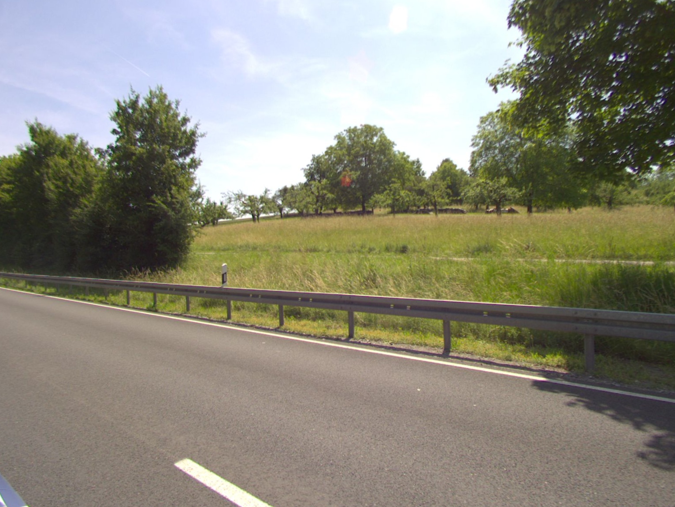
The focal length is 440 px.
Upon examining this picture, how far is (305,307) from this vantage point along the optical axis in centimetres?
888

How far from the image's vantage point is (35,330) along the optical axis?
9738mm

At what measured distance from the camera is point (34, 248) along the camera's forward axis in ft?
137

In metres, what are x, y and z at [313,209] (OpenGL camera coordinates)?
(-2.82, 5.13, -52.45)

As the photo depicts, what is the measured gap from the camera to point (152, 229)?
2363 cm

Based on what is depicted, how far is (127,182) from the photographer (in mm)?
22988

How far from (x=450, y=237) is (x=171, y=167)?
14979mm

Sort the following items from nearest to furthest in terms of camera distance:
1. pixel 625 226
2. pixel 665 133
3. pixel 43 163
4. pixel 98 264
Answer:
pixel 665 133, pixel 625 226, pixel 98 264, pixel 43 163

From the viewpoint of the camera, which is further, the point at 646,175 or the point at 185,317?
the point at 185,317

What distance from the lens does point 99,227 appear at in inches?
1014

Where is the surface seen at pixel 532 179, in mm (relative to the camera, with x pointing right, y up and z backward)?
(18519, 6809, -42065)

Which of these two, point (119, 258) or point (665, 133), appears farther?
point (119, 258)

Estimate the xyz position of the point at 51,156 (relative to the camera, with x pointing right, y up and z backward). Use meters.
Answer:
(-23.82, 7.83, -36.28)

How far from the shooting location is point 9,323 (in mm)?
11087

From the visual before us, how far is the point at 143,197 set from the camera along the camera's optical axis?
23.5 m

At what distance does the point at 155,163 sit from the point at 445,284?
17.9 meters

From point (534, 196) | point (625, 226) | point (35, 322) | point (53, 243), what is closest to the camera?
point (35, 322)

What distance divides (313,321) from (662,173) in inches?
358

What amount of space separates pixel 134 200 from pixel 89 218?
496 centimetres

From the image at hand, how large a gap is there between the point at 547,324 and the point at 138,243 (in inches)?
869

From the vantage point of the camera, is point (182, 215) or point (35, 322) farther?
point (182, 215)

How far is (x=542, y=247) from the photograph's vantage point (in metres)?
18.9

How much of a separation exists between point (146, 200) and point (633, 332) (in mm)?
23582
